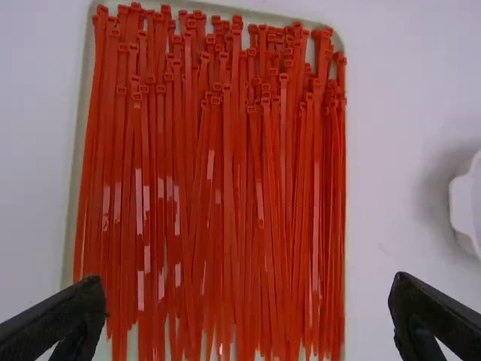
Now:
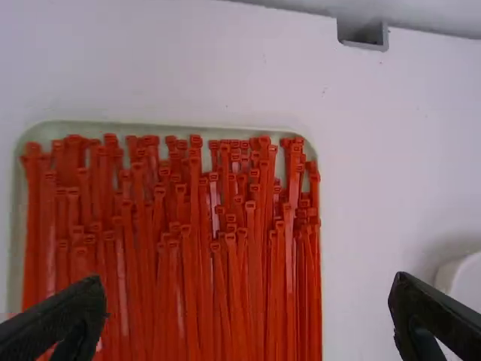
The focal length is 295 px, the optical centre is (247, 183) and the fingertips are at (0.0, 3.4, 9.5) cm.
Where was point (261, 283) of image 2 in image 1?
[291, 148]
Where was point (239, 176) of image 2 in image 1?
[274, 55]
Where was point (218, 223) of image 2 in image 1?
[253, 94]
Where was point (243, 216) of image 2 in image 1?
[276, 86]
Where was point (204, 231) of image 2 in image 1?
[242, 95]
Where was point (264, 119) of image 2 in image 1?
[298, 11]
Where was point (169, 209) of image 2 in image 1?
[212, 74]
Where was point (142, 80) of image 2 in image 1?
out of view
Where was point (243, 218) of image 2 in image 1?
[277, 88]
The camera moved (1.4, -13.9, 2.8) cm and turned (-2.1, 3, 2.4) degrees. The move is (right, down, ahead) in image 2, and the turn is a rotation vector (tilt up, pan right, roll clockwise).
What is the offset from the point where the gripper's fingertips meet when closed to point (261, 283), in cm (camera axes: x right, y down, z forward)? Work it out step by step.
Match in image 1: (291, 148)
Lens distortion: small
Without the rotation = (291, 148) rotated by (2.1, -3, -2.4) degrees = (274, 136)
Parallax in y = 136 - 283 = -147 px
Pixels from centre = 136 - 183 = -47 px
Depth = (focal length * move down - pixels from centre * move ahead) / parallax = (295 * (-13.9) - (-47) * 2.8) / (-147) = (-4100.5 - (-131.6)) / (-147) = -3968.9 / (-147) = 27.0 cm
Right of the camera = (x - centre x) * depth / focal length = (261 - 247) * 27.0 / 295 = 1.3 cm
Down from the camera = (y - centre y) * depth / focal length = (283 - 183) * 27.0 / 295 = 9.2 cm
Offset = (right, down, depth) - fingertips = (1.3, 9.2, 27.0) - (0.0, 3.4, 9.5) = (1.3, 5.8, 17.5) cm
Between the fingers? no
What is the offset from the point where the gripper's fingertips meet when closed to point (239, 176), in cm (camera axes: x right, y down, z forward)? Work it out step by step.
Match in image 1: (274, 55)
Lens distortion: small
Without the rotation = (274, 55) rotated by (2.1, -3, -2.4) degrees = (253, 42)
Parallax in y = 42 - 176 = -134 px
Pixels from centre = 42 - 183 = -141 px
Depth = (focal length * move down - pixels from centre * move ahead) / parallax = (295 * (-13.9) - (-141) * 2.8) / (-134) = (-4100.5 - (-394.8)) / (-134) = -3705.7 / (-134) = 27.7 cm
Right of the camera = (x - centre x) * depth / focal length = (239 - 247) * 27.7 / 295 = -0.8 cm
Down from the camera = (y - centre y) * depth / focal length = (176 - 183) * 27.7 / 295 = -0.7 cm
Offset = (right, down, depth) - fingertips = (-0.8, -0.7, 27.7) - (0.0, 3.4, 9.5) = (-0.8, -4.1, 18.2) cm
Between the fingers? no
